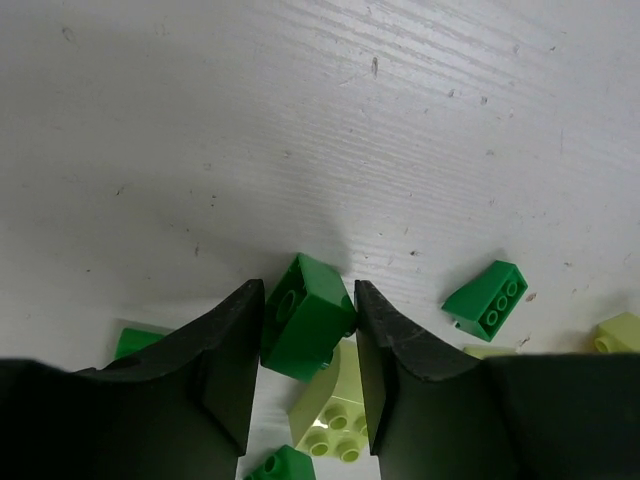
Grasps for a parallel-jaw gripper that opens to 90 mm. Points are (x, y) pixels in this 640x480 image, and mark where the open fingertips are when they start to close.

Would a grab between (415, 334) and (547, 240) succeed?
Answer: Yes

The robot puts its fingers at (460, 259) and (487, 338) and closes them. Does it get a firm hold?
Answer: Yes

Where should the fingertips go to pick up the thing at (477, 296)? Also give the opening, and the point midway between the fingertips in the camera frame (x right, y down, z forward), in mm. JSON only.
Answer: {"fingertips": [[471, 238], [492, 344]], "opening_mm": 62, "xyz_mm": [71, 22, 172]}

